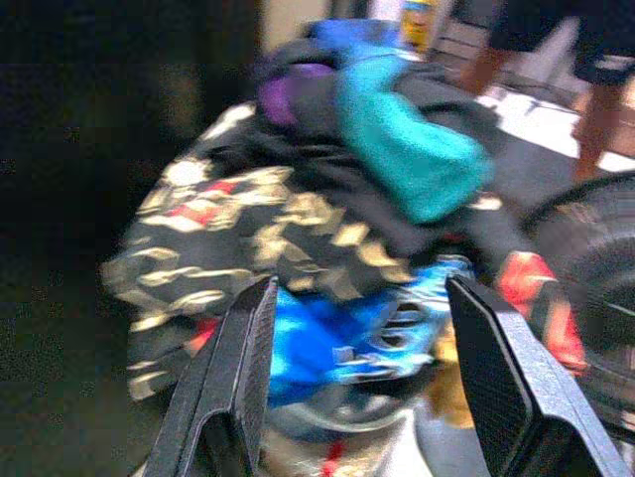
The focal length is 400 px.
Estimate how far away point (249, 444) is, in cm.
7.6
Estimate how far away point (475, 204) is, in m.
0.259
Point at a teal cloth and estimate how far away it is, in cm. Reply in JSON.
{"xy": [431, 166], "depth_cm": 21.5}
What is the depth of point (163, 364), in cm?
28.3
